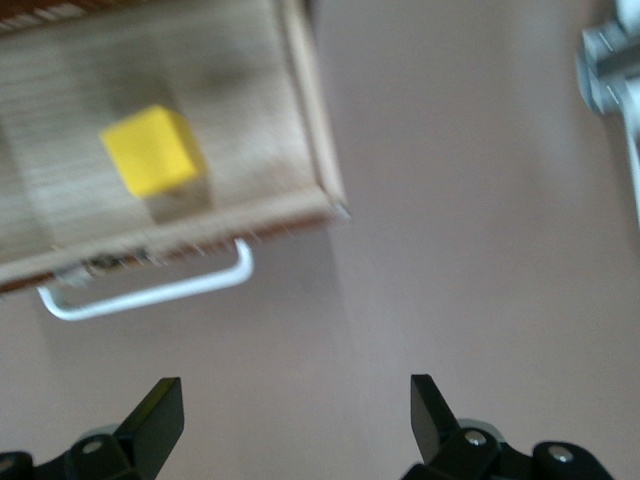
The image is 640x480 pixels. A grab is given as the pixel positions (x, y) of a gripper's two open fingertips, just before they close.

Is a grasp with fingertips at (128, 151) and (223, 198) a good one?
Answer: No

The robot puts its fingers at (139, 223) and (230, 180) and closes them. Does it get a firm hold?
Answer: No

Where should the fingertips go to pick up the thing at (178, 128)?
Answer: [[127, 110], [173, 212]]

